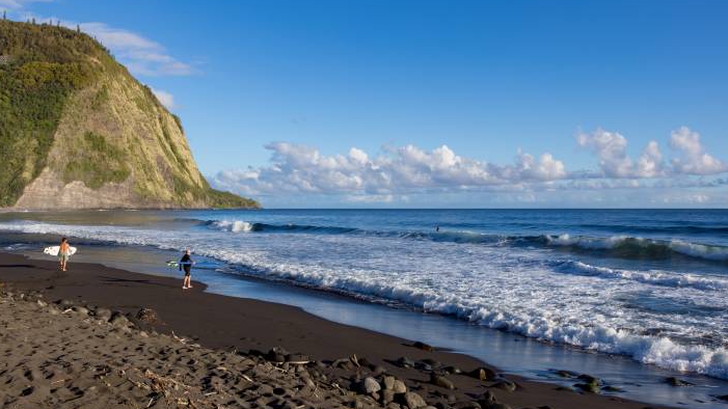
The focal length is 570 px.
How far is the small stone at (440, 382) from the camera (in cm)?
764.5
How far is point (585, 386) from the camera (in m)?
7.79
